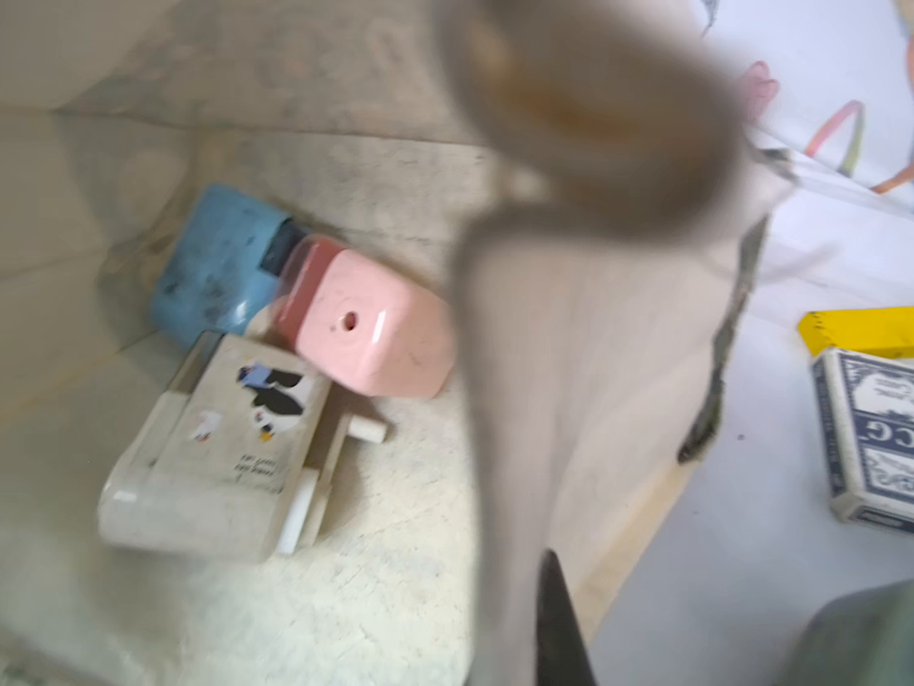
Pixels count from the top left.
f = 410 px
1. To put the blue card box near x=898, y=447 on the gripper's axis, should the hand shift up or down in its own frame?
You'd move down.
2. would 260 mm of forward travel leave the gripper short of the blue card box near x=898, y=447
no
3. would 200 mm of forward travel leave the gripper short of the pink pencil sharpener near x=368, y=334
no
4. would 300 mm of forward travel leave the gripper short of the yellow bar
no
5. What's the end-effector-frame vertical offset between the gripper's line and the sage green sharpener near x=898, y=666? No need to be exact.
A correction of 44 mm down.
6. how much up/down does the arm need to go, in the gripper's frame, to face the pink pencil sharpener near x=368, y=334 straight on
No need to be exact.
Just 16 mm up.
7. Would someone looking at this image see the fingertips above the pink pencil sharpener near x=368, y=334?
No.
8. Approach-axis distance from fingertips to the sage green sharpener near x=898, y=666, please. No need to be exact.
Roughly 9 mm ahead of the tips.
